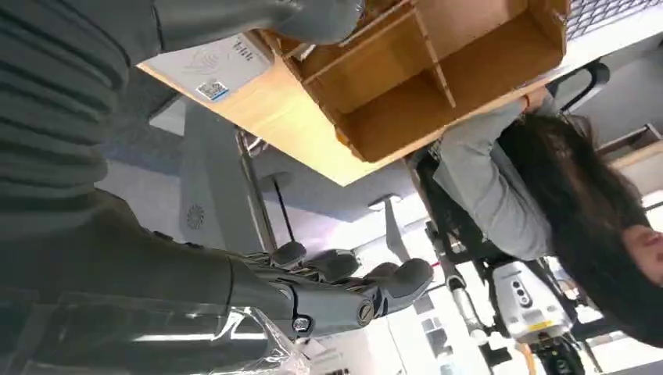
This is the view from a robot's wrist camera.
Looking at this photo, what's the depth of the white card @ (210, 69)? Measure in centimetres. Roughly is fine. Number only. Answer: 30
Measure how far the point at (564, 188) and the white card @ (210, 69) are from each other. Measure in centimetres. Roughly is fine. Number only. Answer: 75
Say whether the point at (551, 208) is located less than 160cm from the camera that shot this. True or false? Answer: True.
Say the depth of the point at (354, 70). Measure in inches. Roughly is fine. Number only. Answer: 12
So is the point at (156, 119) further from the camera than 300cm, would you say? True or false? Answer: False.
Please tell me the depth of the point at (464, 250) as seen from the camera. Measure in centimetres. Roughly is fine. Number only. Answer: 106
